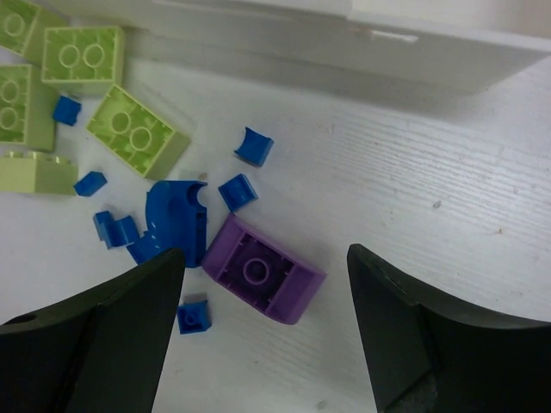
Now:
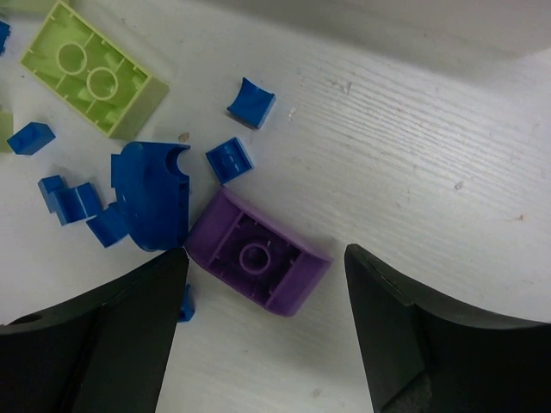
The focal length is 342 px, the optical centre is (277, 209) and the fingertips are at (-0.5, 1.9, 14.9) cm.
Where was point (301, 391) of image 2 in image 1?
[307, 402]
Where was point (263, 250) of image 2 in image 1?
[263, 264]
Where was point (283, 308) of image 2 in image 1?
[282, 315]
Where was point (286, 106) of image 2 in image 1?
[282, 147]
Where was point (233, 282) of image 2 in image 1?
[239, 292]
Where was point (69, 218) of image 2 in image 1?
[113, 243]
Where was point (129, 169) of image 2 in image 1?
[157, 201]
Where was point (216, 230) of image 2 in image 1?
[225, 248]
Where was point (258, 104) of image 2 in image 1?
[259, 147]
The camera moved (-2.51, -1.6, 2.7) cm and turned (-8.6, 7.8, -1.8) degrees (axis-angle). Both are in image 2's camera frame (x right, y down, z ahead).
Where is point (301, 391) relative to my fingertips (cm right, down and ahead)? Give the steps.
Same point in image 1: (307, 402)
Lens distortion: small
Corrected for the turn = (307, 402) rotated by (8.6, -7.8, 1.8) degrees = (255, 339)
Shift in y = 339 - 391 = -52 px
Pixels from centre = 339 - 209 = 130 px
Depth = (focal length × move down - pixels from centre × move ahead) / shift = (342 × (-1.6) - 130 × 2.7) / (-52) = (-547.2 - 351) / (-52) = -898.2 / (-52) = 17.3 cm
Right of the camera = (x - centre x) × depth / focal length = (301 - 277) × 17.3 / 342 = 1.2 cm
Down from the camera = (y - centre y) × depth / focal length = (391 - 209) × 17.3 / 342 = 9.2 cm
Offset = (right, down, depth) - fingertips = (1.2, 9.2, 17.3) - (-0.5, 1.9, 14.9) = (1.7, 7.3, 2.4) cm
Between the fingers? no
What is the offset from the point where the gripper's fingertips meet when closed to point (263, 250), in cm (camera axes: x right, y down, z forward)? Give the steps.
Same point in image 1: (263, 264)
Lens distortion: small
Corrected for the turn = (263, 264) rotated by (8.6, -7.8, 1.8) degrees = (215, 211)
Shift in x = 215 - 263 = -48 px
Pixels from centre = 215 - 277 = -62 px
Depth = (focal length × move right - pixels from centre × move ahead) / shift = (342 × (-2.51) - (-62) × 2.7) / (-48) = (-858.42 - (-167.4)) / (-48) = -691.02 / (-48) = 14.4 cm
Right of the camera = (x - centre x) × depth / focal length = (263 - 277) × 14.4 / 342 = -0.6 cm
Down from the camera = (y - centre y) × depth / focal length = (250 - 209) × 14.4 / 342 = 1.7 cm
Offset = (right, down, depth) - fingertips = (-0.6, 1.7, 14.4) - (-0.5, 1.9, 14.9) = (-0.1, -0.2, -0.5) cm
Between the fingers? yes
